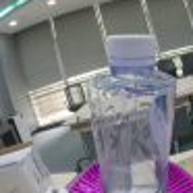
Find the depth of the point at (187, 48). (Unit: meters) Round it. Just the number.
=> 4.80
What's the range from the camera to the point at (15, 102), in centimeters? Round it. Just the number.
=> 459
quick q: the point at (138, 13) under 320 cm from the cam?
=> No.
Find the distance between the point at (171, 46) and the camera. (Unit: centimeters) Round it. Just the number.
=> 486
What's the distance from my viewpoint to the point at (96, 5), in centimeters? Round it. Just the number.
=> 485
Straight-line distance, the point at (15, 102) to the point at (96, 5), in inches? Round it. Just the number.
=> 140
